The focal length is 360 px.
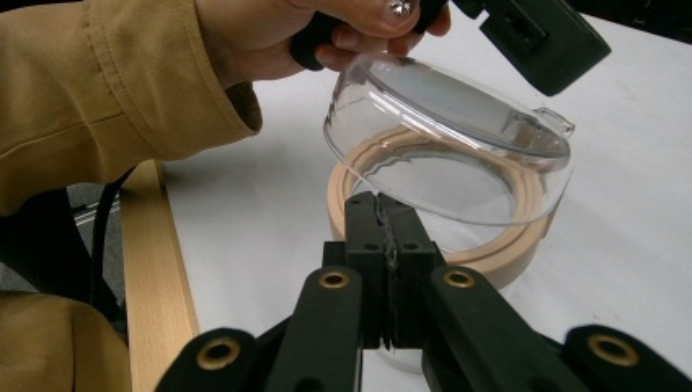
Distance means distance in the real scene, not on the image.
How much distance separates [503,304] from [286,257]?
17.9 centimetres

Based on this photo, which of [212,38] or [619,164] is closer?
[212,38]

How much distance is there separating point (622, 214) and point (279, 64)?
233mm

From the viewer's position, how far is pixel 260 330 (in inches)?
7.66

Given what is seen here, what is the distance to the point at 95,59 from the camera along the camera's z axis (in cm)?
19.5

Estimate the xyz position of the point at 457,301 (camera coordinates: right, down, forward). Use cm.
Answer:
(2.0, 1.9, 6.3)

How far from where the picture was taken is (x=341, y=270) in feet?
0.240

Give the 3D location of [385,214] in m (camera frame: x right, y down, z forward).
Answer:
(0.011, 0.005, 0.095)

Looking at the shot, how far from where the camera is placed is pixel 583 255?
206mm

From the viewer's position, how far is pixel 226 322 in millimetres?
200

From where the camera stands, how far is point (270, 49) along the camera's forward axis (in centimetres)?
20.3

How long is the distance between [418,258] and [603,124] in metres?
0.290

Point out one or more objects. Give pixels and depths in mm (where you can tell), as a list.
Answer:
- tan sleeve (105, 74): 197 mm
- clear lid (456, 105)

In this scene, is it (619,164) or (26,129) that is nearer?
(26,129)

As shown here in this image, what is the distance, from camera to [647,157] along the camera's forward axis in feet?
0.830

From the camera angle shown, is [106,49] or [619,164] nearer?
[106,49]

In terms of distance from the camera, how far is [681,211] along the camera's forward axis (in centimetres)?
22.0

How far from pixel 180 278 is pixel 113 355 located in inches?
2.51
